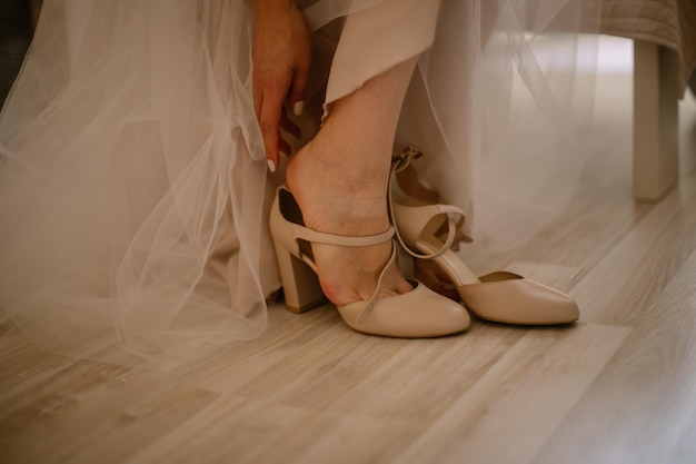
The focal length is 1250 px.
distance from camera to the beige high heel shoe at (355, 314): 1.3 m
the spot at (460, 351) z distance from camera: 1.2 m
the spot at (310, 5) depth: 1.4 m
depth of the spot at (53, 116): 1.3 m
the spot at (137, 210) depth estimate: 1.4 m
